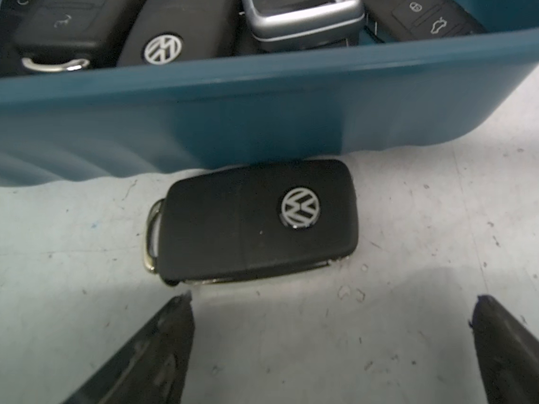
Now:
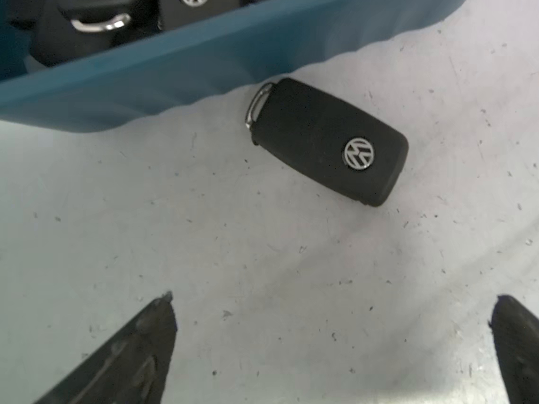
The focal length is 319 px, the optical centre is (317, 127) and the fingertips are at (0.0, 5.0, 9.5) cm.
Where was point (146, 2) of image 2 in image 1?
[113, 51]
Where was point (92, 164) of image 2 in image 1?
out of view
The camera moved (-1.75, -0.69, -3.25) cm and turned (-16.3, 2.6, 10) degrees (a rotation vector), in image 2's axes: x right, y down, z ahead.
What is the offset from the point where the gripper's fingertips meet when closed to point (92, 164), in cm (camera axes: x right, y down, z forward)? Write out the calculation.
Match in image 1: out of view, so can't triangulate
Depth ~ 13.7 cm
Right of the camera = (x - centre x) * depth / focal length = (92 - 317) * 13.7 / 319 = -9.7 cm
Down from the camera = (y - centre y) * depth / focal length = (164 - 127) * 13.7 / 319 = 1.6 cm
From the fingertips = (right, down, depth) - fingertips = (-9.7, 1.6, 13.7) - (0.0, 5.0, 9.5) = (-9.7, -3.4, 4.2) cm
Between the fingers? no
